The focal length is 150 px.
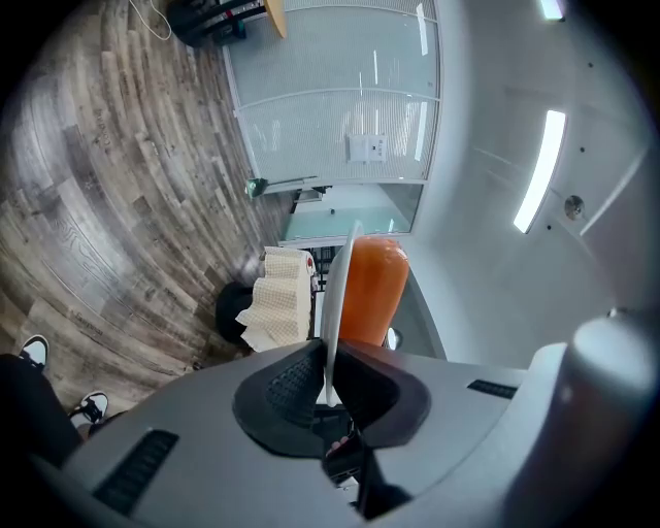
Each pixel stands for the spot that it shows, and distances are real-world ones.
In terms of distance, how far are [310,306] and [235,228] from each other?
38.53 inches

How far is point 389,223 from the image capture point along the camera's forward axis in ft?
7.950

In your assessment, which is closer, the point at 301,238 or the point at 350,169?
the point at 350,169

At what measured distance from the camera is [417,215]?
79.49 inches

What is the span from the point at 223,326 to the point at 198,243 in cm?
60.3

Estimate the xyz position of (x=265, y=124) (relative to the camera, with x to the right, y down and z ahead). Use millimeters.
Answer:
(-650, -1447, 1229)

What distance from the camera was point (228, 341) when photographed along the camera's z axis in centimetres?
101.0

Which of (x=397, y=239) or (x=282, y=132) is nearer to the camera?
(x=282, y=132)

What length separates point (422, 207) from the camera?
1923 mm

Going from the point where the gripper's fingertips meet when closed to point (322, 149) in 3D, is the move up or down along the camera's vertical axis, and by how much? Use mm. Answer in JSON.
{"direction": "up", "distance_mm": 1291}

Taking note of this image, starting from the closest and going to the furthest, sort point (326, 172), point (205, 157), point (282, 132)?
point (205, 157) → point (282, 132) → point (326, 172)

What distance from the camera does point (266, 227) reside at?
6.449 feet

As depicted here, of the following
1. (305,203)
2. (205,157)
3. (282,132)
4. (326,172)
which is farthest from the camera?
(305,203)

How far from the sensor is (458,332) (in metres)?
1.309

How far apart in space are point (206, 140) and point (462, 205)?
3.063 m

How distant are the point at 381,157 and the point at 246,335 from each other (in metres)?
2.040

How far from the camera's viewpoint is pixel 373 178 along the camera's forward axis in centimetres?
170.2

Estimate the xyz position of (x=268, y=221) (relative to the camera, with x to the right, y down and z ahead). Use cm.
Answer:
(-82.6, -58.9, 204.0)

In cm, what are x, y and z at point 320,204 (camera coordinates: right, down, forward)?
(-17.1, -122.8, 311.9)

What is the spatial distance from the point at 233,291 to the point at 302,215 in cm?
210.5

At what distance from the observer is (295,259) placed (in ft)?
2.984

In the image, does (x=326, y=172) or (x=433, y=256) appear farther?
(x=433, y=256)

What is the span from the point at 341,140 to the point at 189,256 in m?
1.715

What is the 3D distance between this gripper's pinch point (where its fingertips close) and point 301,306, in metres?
0.745

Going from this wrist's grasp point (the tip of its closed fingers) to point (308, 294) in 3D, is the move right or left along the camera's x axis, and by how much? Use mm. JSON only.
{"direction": "left", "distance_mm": 141}

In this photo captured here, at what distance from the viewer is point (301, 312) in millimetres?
802

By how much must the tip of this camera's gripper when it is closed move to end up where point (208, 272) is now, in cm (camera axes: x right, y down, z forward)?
(-83.0, 0.9, 81.1)
